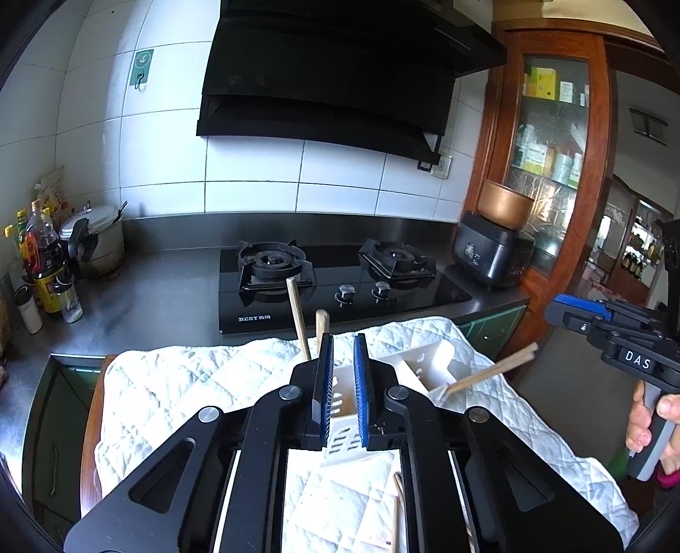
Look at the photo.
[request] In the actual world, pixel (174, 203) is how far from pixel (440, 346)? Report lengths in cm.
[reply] roughly 88.4 cm
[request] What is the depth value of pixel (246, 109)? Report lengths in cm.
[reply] roughly 64.3 cm
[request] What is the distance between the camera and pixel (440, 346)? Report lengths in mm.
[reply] roughly 328 mm
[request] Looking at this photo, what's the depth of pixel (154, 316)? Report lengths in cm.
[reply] roughly 48.1 cm
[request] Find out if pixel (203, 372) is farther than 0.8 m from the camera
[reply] no
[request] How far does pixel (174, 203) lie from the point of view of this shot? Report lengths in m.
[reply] roughly 0.736 m
